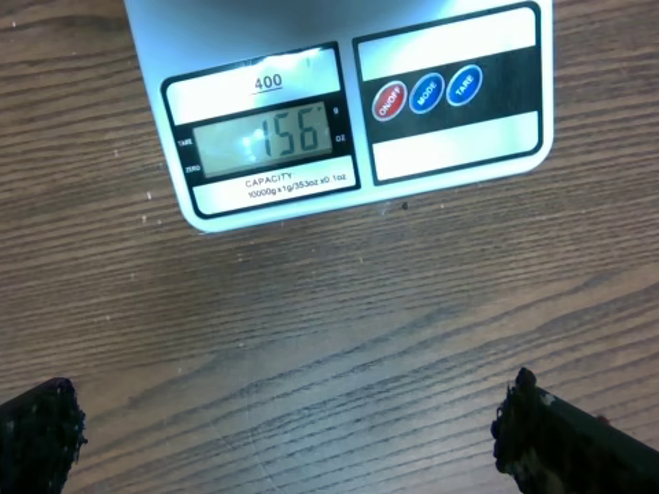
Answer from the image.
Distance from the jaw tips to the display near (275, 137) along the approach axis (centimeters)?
Approximately 10.4 centimeters.
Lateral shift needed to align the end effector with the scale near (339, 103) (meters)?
0.016 meters right to line up with the scale near (339, 103).
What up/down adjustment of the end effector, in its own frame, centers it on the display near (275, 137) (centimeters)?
The gripper's vertical error to the display near (275, 137), expressed in its own frame, is 3.4 centimeters up.
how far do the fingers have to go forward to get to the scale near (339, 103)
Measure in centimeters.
The scale near (339, 103): 10.6 centimeters.
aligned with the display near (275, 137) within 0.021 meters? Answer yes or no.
no
